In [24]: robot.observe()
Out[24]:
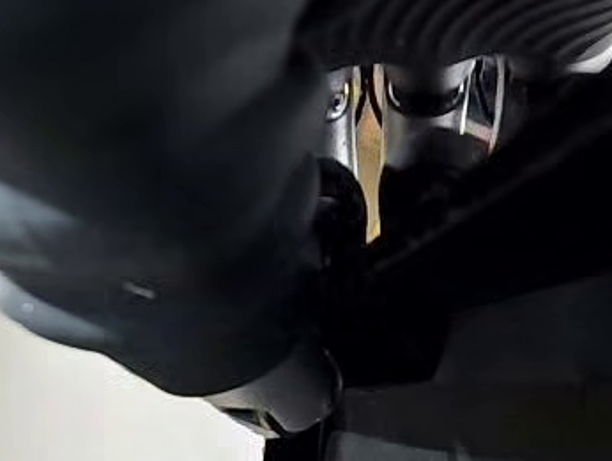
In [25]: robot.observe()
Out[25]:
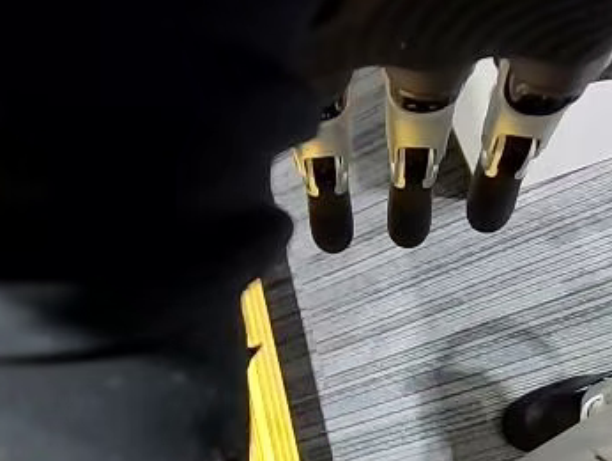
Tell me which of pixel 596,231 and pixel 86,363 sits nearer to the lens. Of pixel 596,231 and pixel 86,363, nearest the camera position is pixel 86,363.
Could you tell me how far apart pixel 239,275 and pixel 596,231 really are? The distance separating pixel 239,275 and pixel 596,231 is roughly 547 millimetres.
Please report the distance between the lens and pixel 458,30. Pixel 458,30 lies at roughly 73 millimetres from the camera.
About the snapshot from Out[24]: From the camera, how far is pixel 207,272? Pixel 207,272 is at a depth of 68 millimetres.
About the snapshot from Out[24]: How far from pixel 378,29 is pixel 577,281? Measured in 3D, the distance from pixel 577,281 to pixel 378,29 is 41 millimetres.
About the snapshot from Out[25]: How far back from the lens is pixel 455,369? Pixel 455,369 lies at roughly 544 millimetres from the camera.
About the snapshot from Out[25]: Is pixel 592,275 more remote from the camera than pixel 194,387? Yes
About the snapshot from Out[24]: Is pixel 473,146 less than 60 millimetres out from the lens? No
